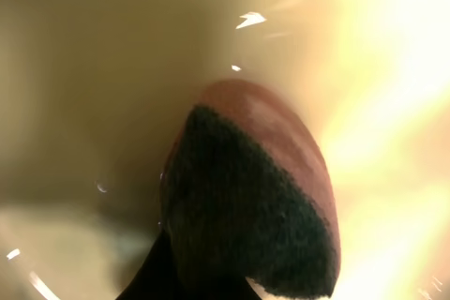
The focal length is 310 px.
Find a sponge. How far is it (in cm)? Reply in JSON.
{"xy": [248, 216], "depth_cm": 7.3}
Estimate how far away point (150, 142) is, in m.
0.09
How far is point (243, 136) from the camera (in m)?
0.07
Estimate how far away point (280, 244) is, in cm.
7.5
